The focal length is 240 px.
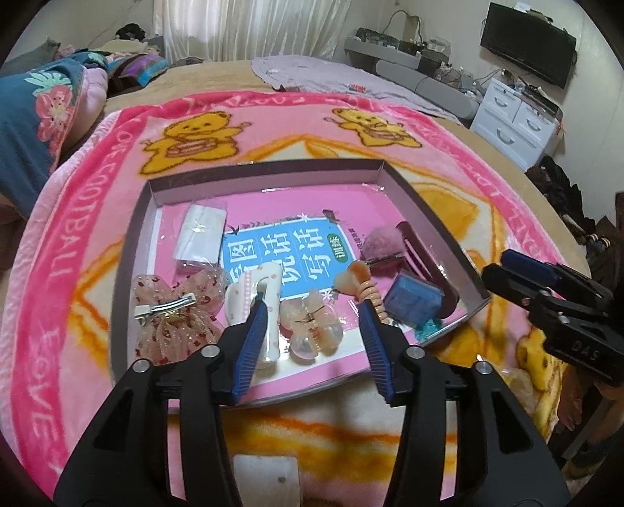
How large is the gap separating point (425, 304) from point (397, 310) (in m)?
0.024

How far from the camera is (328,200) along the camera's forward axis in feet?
0.917

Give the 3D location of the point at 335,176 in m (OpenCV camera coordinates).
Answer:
(0.032, -0.092, 0.296)

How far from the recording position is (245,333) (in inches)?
3.41

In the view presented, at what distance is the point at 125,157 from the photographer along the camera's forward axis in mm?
299

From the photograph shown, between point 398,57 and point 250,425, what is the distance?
2476 millimetres

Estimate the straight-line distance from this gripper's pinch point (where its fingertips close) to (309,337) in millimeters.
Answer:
29

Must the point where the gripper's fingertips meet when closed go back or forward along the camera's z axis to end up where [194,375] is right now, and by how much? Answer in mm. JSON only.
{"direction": "back", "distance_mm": 71}

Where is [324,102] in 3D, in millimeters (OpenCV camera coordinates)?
(33, -364, 521)

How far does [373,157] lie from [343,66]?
4.419 ft

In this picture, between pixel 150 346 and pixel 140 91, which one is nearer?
pixel 150 346

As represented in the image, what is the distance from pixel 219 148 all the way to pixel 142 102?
56.8 cm

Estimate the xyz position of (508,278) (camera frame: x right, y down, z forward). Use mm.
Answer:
(126, 19, 114)

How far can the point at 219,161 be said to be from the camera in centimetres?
30.6

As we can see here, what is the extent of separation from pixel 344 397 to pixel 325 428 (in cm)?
2.8

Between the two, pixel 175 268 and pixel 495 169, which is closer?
pixel 175 268

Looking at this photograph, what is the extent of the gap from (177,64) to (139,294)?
2363 mm

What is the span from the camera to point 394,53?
5.129 ft

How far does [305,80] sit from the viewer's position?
641mm

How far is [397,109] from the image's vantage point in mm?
622

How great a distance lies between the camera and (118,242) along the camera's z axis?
7.89 inches

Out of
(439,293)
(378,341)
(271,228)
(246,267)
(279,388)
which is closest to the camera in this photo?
(378,341)

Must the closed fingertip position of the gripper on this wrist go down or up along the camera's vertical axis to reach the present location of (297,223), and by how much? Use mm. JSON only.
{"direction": "up", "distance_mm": 60}

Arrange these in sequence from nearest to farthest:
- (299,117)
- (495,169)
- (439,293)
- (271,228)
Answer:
(439,293) → (271,228) → (299,117) → (495,169)

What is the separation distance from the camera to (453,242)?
0.217 m

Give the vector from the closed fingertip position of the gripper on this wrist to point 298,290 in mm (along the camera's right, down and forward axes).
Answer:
(-10, 0, 65)
